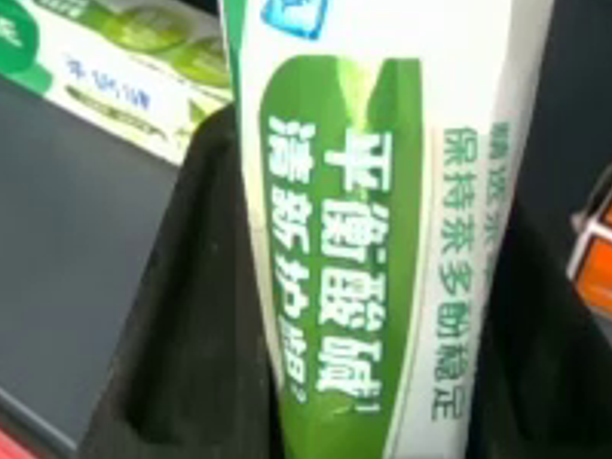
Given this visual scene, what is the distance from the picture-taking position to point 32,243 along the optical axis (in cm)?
40.1

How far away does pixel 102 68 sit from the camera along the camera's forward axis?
388 mm

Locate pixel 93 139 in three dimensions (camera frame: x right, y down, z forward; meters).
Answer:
(-0.090, -0.039, 0.420)

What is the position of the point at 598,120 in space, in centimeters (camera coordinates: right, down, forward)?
(12.2, -4.6, 42.1)

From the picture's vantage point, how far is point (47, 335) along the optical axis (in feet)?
1.253

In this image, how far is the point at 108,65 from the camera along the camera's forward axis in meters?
0.385

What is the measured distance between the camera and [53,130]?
425mm

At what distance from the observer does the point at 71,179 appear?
412mm

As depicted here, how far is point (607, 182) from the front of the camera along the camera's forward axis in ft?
1.126

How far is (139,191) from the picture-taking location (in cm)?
40.6

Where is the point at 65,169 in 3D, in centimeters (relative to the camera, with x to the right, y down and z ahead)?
(-10.1, -2.5, 41.5)

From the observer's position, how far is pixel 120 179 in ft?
1.343
